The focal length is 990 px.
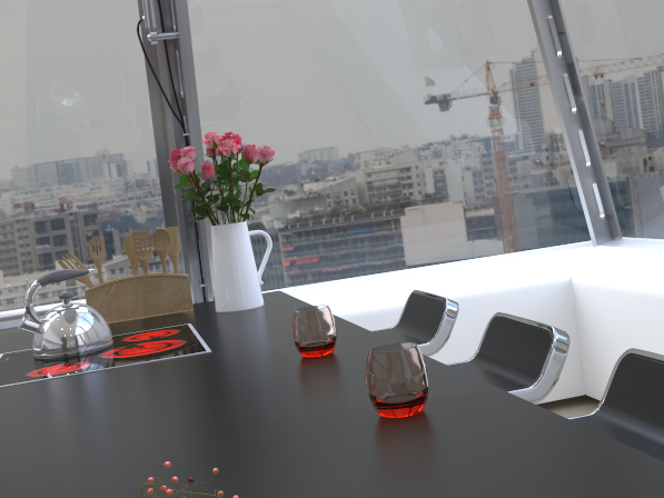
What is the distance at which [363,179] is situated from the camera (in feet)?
16.1

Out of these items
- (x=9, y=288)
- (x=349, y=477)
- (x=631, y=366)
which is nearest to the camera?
(x=349, y=477)

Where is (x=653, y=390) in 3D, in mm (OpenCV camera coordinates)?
(550, 242, 1685)

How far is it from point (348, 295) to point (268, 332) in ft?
6.84

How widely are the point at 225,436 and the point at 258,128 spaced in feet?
10.7

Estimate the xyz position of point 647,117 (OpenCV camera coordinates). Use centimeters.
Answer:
(145, -61, 449)

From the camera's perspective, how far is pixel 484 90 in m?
4.91

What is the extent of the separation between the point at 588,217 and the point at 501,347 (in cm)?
285

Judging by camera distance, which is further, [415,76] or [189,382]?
[415,76]

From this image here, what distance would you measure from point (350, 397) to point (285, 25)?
3145 millimetres

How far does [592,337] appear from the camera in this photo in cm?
462

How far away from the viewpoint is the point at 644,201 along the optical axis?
192 inches

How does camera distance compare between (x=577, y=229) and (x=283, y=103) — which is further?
(x=577, y=229)

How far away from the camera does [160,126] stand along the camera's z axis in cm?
455

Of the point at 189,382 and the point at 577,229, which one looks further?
the point at 577,229

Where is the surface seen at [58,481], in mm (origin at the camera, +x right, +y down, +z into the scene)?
(-389, 331, 1425)

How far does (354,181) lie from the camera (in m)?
4.89

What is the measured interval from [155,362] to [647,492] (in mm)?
1542

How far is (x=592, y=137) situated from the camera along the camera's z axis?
16.5 ft

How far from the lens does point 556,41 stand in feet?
16.0

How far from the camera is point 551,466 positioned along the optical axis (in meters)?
1.18

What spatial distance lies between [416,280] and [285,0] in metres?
1.48

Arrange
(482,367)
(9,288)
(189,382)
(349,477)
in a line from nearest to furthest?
(349,477)
(189,382)
(482,367)
(9,288)
